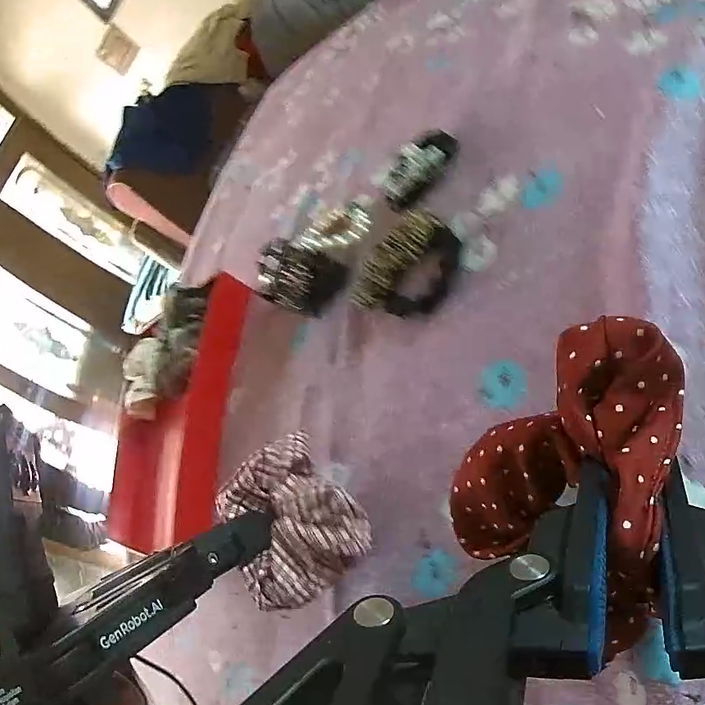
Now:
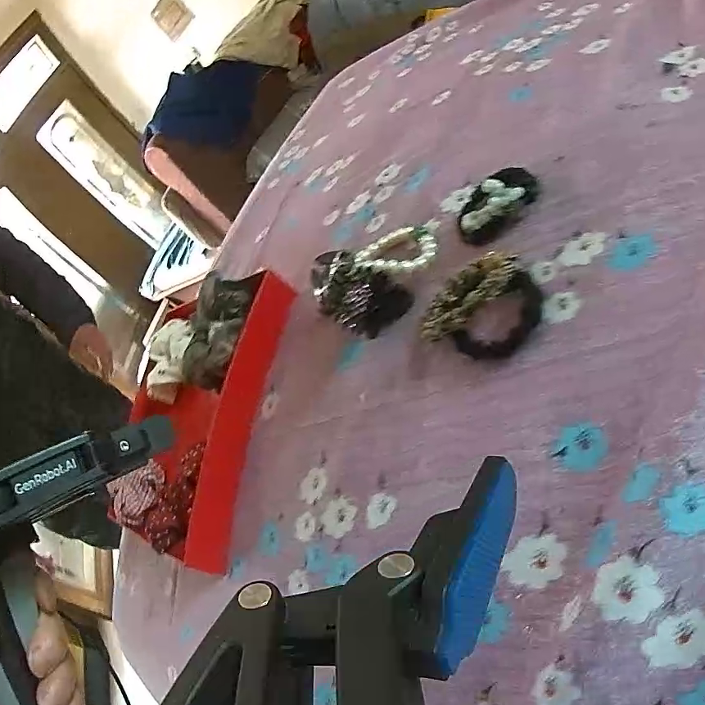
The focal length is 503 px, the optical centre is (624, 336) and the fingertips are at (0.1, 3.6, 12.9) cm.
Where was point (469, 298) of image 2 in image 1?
[392, 259]
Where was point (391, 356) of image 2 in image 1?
[333, 330]
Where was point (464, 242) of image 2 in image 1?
[392, 210]
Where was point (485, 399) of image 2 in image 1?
[416, 354]
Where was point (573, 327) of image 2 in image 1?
[491, 270]
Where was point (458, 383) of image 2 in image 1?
[391, 343]
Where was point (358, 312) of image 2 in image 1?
[300, 294]
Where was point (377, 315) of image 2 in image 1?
[316, 293]
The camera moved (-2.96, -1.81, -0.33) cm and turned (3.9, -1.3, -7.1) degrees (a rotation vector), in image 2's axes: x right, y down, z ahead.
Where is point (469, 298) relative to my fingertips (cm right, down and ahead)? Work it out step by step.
In image 1: (392, 259)
Lens distortion: too large to triangulate
Depth ≈ 24.3 cm
Right of the camera ≈ -7.7 cm
Down from the camera ≈ -1.9 cm
From the fingertips = (right, down, depth) - fingertips = (-7.7, -1.9, 24.3) - (0.1, 3.6, 12.9) = (-7.8, -5.5, 11.4) cm
Between the fingers? no
